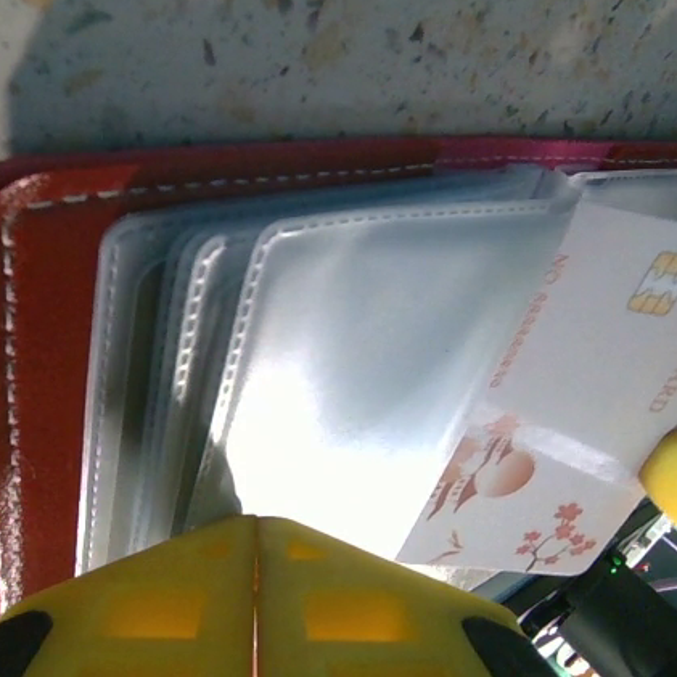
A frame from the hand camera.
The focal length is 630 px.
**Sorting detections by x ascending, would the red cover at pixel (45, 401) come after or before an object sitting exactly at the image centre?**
before

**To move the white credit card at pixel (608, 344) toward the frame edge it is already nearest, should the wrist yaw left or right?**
left

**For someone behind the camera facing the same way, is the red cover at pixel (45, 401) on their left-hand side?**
yes

